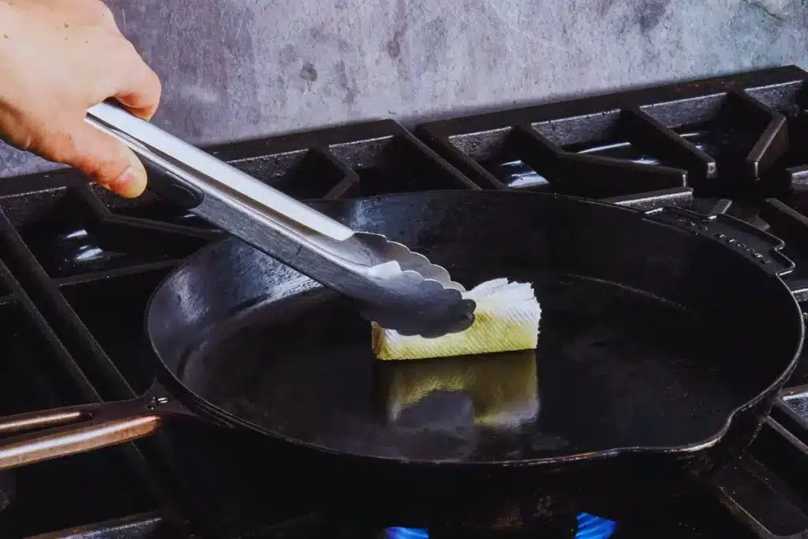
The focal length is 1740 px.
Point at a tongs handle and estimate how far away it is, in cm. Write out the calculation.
Position in the image: (207, 177)
Edge pixels: (86, 120), (345, 238)
Span in the image = √((345 − 86)² + (238 − 120)²) = 285 px
Real span ≈ 12.2 cm
Depth = focal length × real span / span in the image = 1740 × 12.2 / 285 = 74.5 cm
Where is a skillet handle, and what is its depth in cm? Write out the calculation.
Position in the image: (729, 235)
Edge pixels: (648, 211), (794, 263)
Span in the image = √((794 − 648)² + (263 − 211)²) = 155 px
Real span ≈ 7.7 cm
Depth = focal length × real span / span in the image = 1740 × 7.7 / 155 = 86.4 cm
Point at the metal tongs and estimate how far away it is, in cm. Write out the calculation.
Position in the image: (299, 233)
Edge pixels: (89, 116), (467, 327)
Span in the image = √((467 − 89)² + (327 − 116)²) = 433 px
Real span ≈ 19.4 cm
Depth = focal length × real span / span in the image = 1740 × 19.4 / 433 = 78.0 cm
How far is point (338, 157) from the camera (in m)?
1.02
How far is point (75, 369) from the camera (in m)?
0.78
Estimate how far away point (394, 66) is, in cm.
106.0
